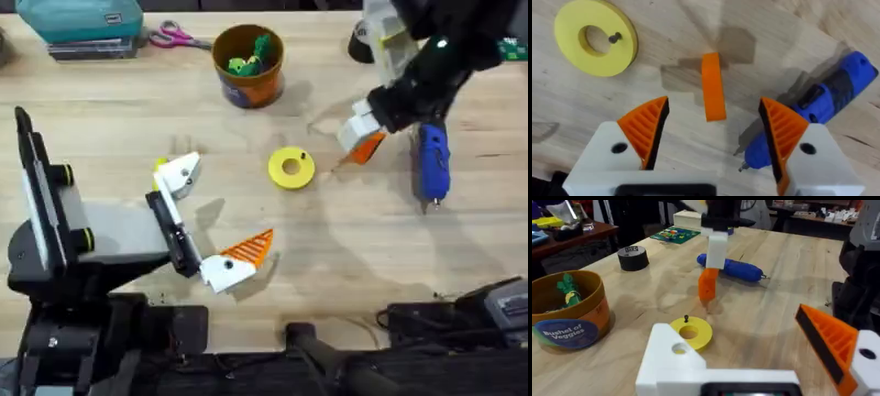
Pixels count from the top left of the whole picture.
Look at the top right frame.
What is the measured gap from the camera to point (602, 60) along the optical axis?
24.4 centimetres

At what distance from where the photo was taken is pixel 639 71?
0.268m

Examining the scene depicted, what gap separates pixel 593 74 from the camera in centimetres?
25.3

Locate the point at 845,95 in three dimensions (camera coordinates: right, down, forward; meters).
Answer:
(0.167, 0.001, 0.240)

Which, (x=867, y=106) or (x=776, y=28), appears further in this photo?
(x=867, y=106)

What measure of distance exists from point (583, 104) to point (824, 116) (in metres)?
0.335

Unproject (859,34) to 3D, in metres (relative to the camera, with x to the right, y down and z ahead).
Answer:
(0.185, -0.075, 0.243)

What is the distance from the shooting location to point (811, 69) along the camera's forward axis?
0.868 ft

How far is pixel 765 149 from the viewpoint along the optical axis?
27.9cm

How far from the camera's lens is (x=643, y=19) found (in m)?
0.236

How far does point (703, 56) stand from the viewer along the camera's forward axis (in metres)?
0.256

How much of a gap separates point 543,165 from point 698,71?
1.121ft

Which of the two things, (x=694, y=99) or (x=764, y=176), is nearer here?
(x=694, y=99)

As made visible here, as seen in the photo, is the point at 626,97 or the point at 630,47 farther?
the point at 626,97

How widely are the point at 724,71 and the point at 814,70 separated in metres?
0.121

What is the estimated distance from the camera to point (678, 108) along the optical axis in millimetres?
296

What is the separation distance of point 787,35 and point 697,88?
0.134 meters
